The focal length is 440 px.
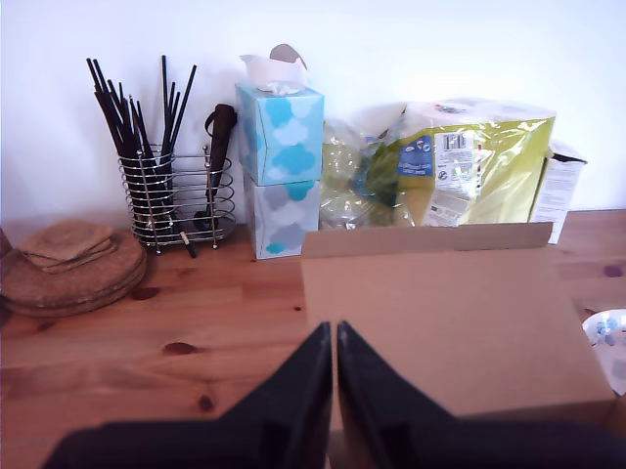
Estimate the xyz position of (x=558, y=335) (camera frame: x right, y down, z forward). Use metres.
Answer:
(0.189, 0.076, 0.352)

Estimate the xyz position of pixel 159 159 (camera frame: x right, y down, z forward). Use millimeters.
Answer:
(-231, -116, 640)

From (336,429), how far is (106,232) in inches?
18.93

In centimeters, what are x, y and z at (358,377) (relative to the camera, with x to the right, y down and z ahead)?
(0.8, 2.9, 9.5)

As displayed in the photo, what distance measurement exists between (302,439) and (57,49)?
663mm

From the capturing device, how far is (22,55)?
22.51 inches

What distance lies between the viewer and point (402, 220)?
728mm

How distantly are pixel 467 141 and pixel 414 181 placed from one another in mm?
93

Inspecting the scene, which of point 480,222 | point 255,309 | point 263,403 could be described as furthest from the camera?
point 480,222

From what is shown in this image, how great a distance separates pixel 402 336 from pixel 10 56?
23.81 inches

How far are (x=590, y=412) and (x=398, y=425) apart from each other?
350 mm

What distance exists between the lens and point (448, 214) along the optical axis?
0.692 metres

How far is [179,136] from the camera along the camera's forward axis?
665mm

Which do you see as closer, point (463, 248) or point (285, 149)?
point (463, 248)

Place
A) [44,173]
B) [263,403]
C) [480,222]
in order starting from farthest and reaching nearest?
1. [480,222]
2. [44,173]
3. [263,403]

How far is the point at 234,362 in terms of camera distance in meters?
0.479

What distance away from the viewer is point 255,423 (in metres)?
0.059

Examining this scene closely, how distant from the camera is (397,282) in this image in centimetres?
35.5

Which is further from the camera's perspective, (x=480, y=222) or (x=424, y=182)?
(x=480, y=222)

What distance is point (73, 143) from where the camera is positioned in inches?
25.26

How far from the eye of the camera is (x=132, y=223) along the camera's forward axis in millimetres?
686

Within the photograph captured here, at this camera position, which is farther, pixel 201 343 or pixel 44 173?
pixel 44 173

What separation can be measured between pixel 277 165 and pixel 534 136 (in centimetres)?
38.8
